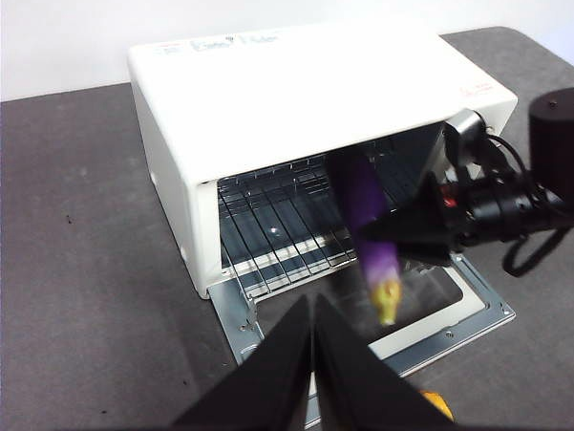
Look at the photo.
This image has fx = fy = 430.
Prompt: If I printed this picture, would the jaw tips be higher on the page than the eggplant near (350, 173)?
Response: No.

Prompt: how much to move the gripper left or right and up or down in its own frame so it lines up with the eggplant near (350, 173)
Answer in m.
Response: You'd move 0.040 m right and 0.064 m down.

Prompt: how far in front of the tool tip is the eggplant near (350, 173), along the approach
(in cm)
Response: That'd be 34.7 cm.

